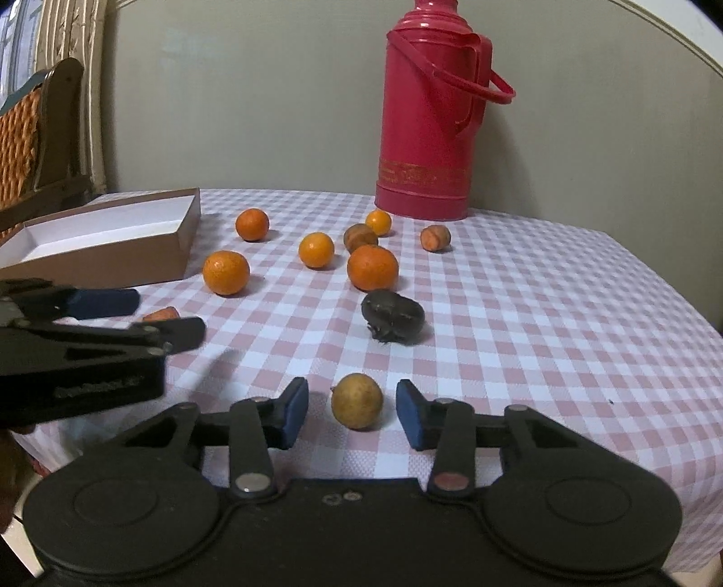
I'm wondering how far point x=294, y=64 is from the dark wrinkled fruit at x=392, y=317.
I'd say 57.1 cm.
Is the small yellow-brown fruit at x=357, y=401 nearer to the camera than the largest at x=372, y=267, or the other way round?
The small yellow-brown fruit is the nearer one.
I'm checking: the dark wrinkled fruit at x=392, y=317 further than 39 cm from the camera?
no
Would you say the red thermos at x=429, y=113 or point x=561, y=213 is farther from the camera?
Point x=561, y=213 is farther.
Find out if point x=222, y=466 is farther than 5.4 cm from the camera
yes
